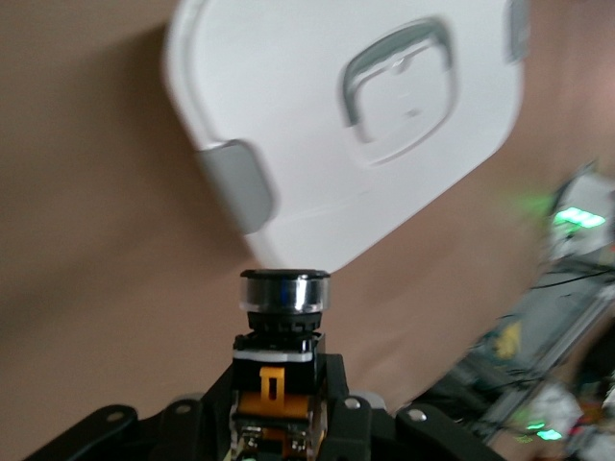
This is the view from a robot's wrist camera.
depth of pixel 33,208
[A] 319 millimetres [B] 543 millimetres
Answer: A
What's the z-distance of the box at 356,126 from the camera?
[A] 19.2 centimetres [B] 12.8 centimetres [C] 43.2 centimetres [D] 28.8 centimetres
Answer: D
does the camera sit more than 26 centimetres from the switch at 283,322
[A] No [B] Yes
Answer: A
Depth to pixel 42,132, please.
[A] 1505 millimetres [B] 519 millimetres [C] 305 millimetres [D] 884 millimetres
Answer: C
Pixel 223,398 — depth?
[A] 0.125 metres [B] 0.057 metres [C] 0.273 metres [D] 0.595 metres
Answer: A
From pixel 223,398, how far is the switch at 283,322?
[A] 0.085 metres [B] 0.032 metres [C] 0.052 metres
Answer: B
